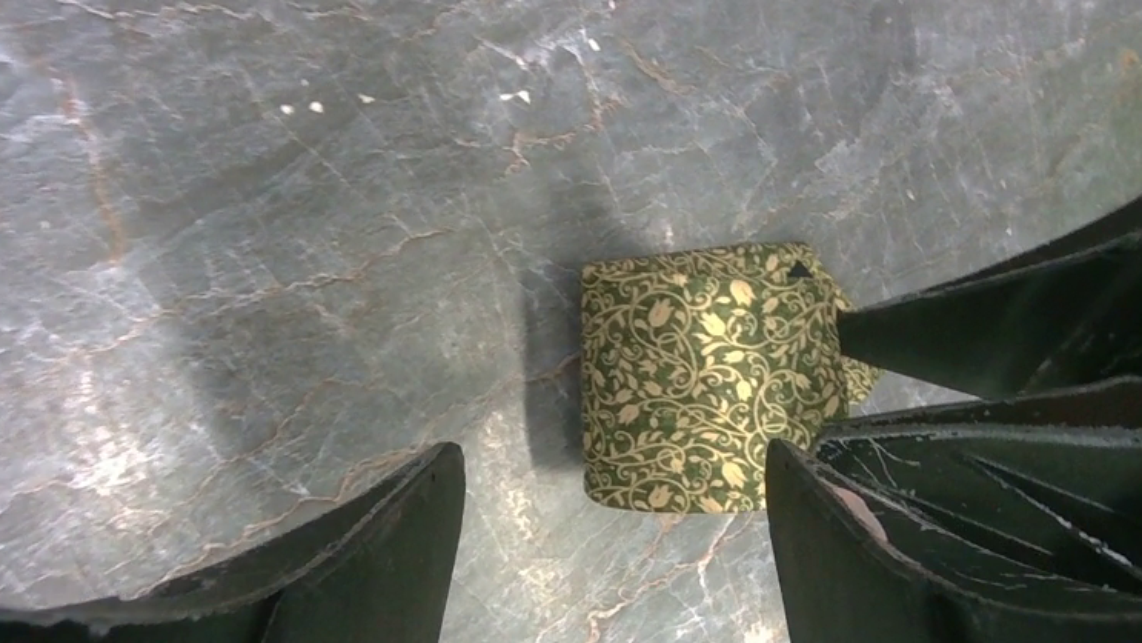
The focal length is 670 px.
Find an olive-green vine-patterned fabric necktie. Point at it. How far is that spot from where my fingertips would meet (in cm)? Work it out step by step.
Where the fingertips would meet: pixel (612, 454), depth ≈ 14.9 cm
Olive-green vine-patterned fabric necktie: pixel (721, 373), depth ≈ 18.1 cm
Ahead = object depth − fingertip depth = 18.1 − 14.9 = 3.2 cm
Right of the fingertips ≈ 2.9 cm
Down from the fingertips ≈ -1.8 cm
Distance = √(ahead² + right² + down²) = √(3.2² + 2.9² + (-1.8)²) = 4.7 cm
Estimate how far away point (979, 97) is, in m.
0.318
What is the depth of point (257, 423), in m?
0.177
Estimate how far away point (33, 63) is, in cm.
14.8
